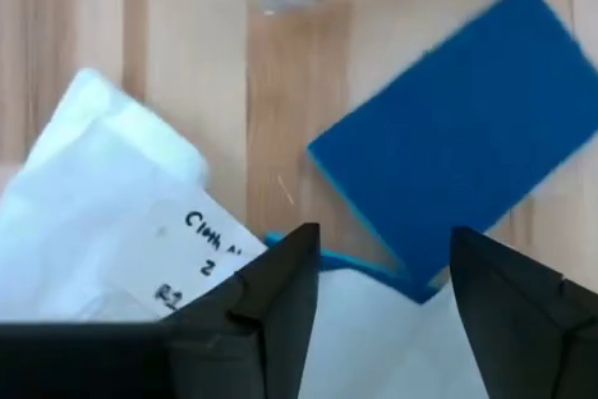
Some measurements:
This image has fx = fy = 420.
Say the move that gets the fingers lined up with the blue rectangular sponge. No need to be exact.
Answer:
right: 0.02 m, up: 0.01 m
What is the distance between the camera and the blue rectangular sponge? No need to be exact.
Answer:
0.15 m
